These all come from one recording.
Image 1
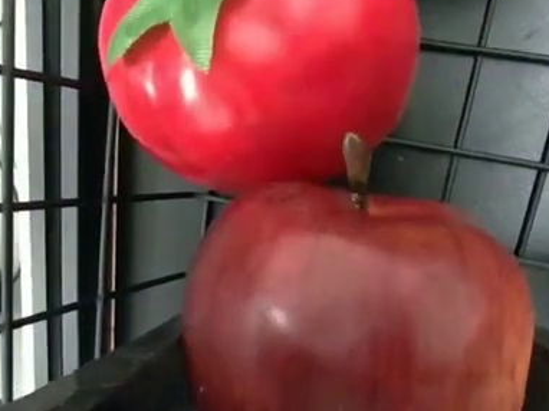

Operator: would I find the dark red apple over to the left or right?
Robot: right
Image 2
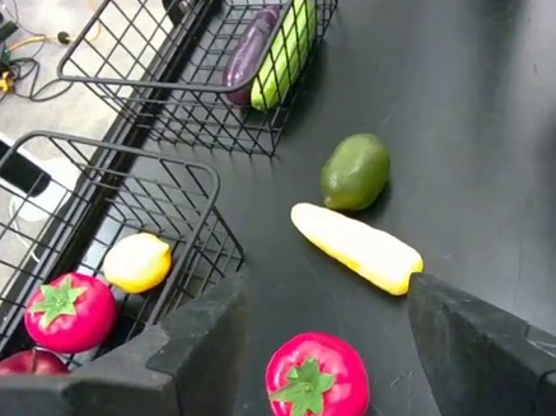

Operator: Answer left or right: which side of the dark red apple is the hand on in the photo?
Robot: right
